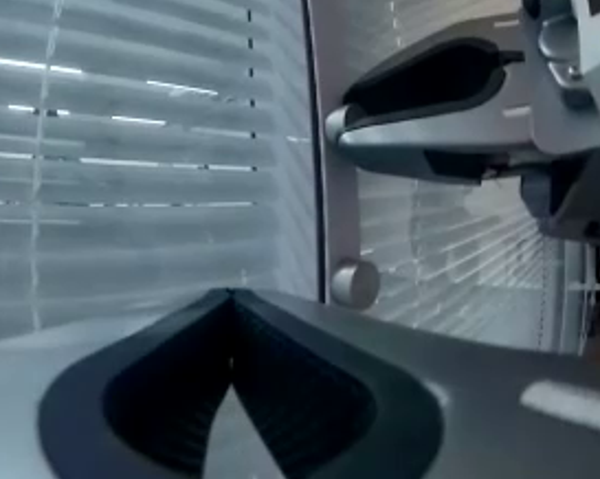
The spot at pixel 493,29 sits 14 cm from the camera.
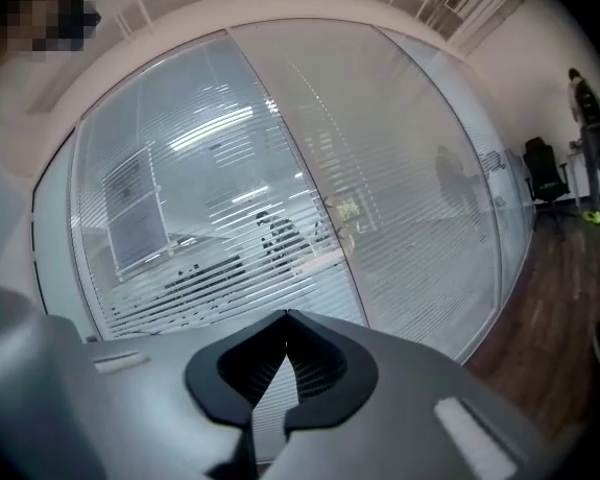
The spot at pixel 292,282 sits 40 cm from the camera.
